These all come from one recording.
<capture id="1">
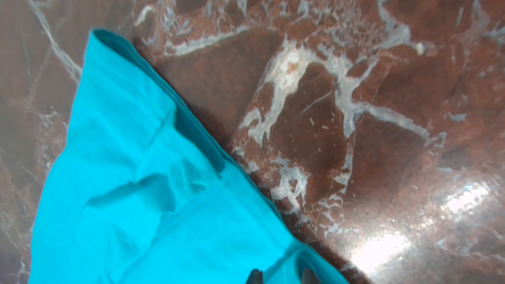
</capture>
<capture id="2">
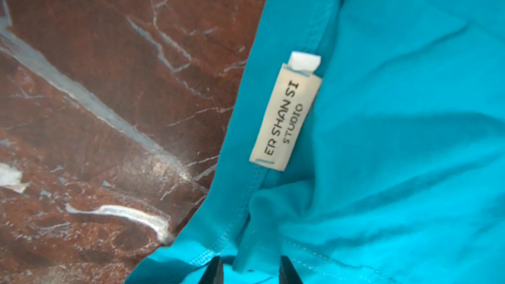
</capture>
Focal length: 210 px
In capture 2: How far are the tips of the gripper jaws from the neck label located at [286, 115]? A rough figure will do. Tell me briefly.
Around 0.07 m to the neck label located at [286, 115].
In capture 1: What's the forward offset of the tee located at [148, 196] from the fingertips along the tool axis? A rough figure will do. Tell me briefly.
That'd be 0.06 m.
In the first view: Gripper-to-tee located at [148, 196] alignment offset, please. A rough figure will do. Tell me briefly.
I'd say 0.09 m to the left and 0.00 m up.
